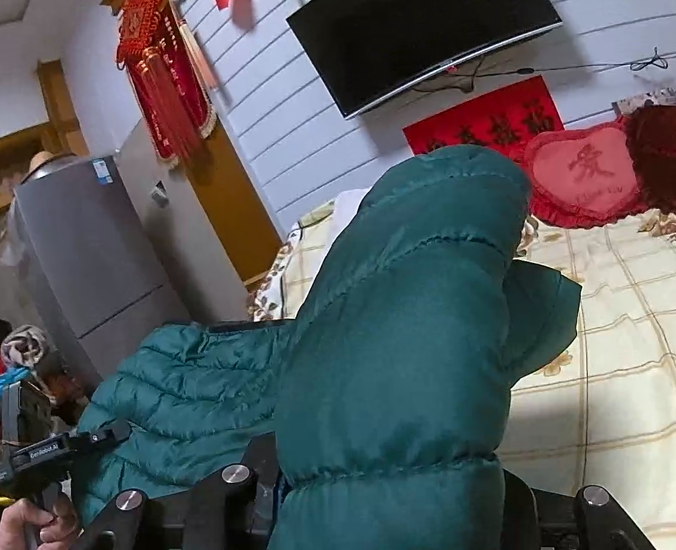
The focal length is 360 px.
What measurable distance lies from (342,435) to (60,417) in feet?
5.153

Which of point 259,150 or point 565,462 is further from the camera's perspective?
point 259,150

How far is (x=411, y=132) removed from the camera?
1087 millimetres

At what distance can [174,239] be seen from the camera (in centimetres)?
180.6

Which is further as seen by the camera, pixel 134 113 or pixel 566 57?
pixel 134 113

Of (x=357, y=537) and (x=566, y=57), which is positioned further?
(x=566, y=57)

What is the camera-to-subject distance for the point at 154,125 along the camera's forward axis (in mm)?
1501

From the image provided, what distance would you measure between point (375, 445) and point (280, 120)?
1.384m

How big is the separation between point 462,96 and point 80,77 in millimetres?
2370

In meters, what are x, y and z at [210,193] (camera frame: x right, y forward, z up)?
(-0.562, 1.519, 0.369)

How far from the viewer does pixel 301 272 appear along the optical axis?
3.685ft

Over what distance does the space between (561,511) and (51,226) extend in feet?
5.225

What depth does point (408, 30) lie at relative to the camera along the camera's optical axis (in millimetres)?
843

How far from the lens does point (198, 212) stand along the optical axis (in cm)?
163.1

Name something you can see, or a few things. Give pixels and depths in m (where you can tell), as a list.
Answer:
- grey fridge [98,259]: 1.254 m
- heart cushion [579,176]: 0.778 m
- TV [426,6]: 0.787 m
- bed [673,365]
- jacket [408,317]: 0.073 m

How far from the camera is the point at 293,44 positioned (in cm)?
112.7

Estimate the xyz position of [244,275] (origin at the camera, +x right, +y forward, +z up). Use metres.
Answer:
(-0.423, 1.621, 0.001)

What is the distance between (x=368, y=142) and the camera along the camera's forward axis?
116.7 centimetres
